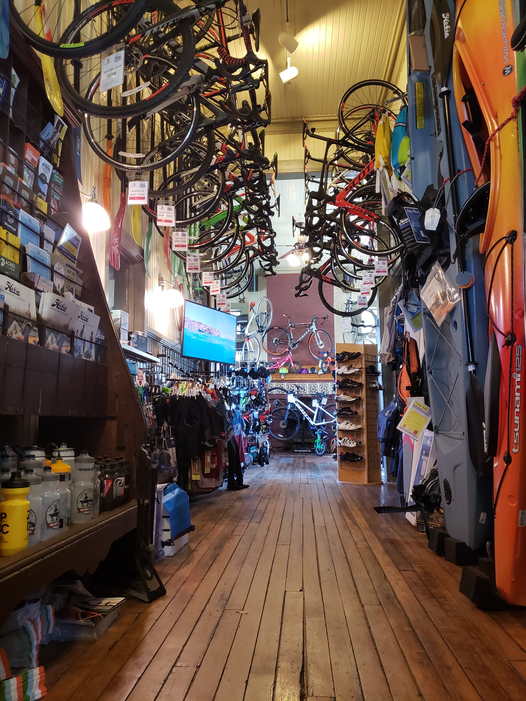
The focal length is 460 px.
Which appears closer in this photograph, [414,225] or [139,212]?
[414,225]

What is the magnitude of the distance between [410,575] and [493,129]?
8.11ft

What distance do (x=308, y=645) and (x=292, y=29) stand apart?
643cm

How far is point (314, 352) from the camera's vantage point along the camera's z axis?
13078 millimetres

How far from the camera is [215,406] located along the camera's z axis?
17.3ft

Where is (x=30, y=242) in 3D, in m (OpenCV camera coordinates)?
(-1.12, -0.52, 2.21)

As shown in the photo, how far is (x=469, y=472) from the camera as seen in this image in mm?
2611

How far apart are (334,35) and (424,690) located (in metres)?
6.67

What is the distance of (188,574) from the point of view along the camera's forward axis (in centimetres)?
273

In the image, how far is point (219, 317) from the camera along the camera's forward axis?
6895 mm

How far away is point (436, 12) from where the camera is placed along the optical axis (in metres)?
3.04

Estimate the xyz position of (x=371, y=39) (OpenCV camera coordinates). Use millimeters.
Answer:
(1385, -3972, 5836)

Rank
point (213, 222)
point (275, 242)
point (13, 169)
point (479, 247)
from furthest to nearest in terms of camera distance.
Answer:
point (275, 242), point (213, 222), point (479, 247), point (13, 169)

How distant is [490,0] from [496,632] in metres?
3.10

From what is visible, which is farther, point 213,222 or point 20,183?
point 213,222

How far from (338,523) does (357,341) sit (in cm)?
952

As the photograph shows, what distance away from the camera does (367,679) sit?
1.58 meters

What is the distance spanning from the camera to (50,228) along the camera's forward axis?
2.43 meters

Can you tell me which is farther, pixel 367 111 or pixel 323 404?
pixel 323 404

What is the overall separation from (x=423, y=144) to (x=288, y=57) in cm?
299

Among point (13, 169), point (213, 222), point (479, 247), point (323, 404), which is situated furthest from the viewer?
point (323, 404)

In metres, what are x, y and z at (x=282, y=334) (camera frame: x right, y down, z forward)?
(0.56, -0.47, 13.35)

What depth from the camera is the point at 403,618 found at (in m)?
2.08
